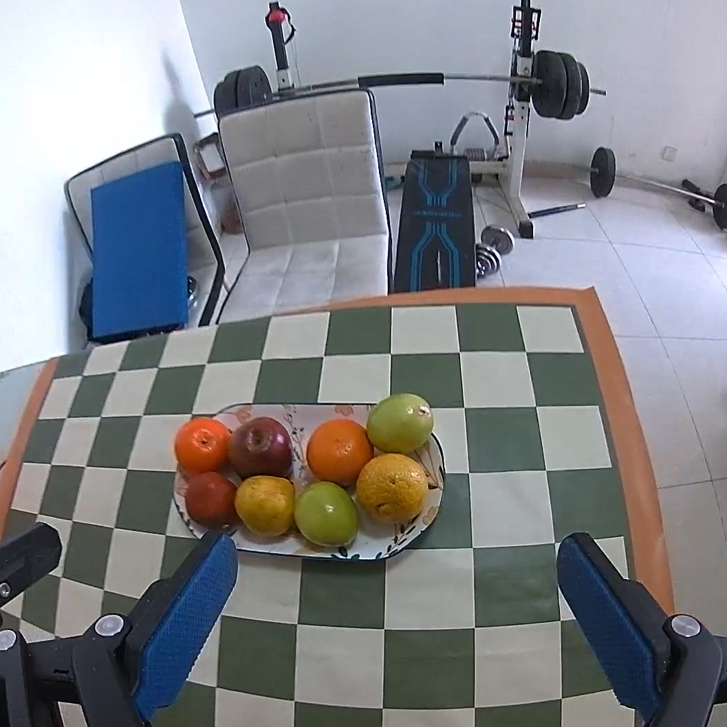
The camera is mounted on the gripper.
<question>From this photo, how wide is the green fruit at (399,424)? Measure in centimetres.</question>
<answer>Around 5.8 centimetres across.</answer>
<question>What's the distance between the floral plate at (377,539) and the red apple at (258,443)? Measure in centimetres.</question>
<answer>My estimate is 13.9 centimetres.</answer>
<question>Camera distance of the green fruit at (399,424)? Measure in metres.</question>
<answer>Roughly 0.368 metres from the viewpoint.</answer>
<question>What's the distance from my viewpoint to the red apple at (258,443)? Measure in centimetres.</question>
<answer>Roughly 37.6 centimetres.</answer>
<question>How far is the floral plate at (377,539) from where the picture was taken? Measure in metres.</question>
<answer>It's roughly 0.374 metres from the lens.</answer>
